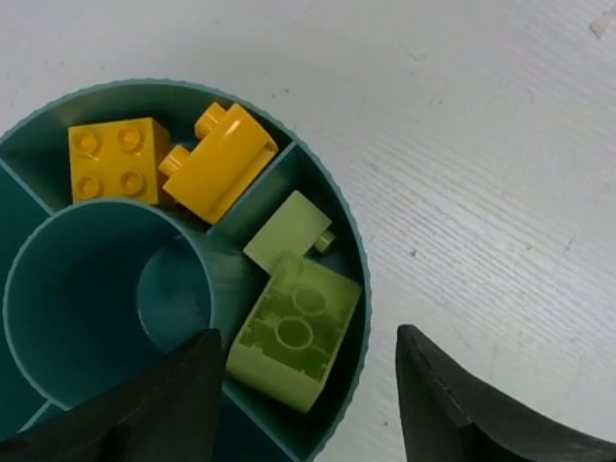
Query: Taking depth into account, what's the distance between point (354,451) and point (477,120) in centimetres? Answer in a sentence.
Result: The segment joining point (354,451) and point (477,120) has a length of 17.1 cm.
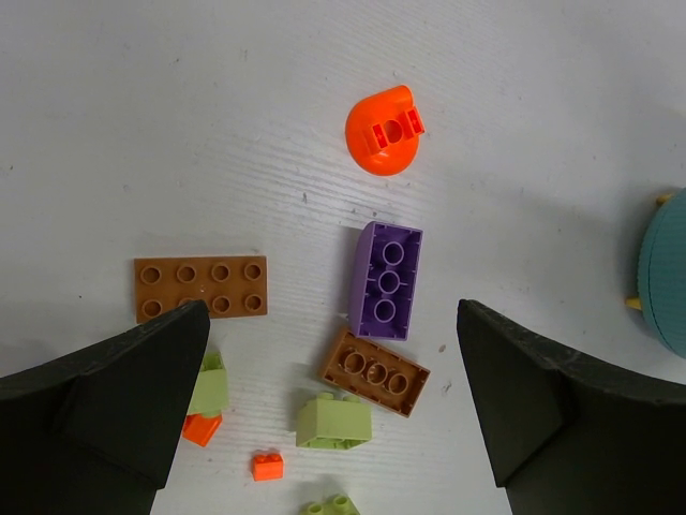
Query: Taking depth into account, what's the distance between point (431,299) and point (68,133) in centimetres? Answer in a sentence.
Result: The segment joining point (431,299) and point (68,133) has a length of 21.6 cm.
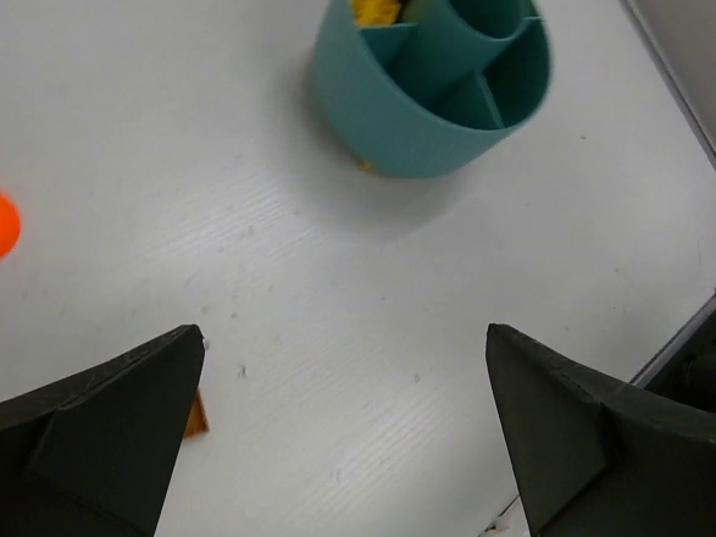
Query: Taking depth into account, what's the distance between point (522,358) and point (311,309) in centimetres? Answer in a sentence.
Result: The segment joining point (522,358) and point (311,309) has a length of 21.1 cm.
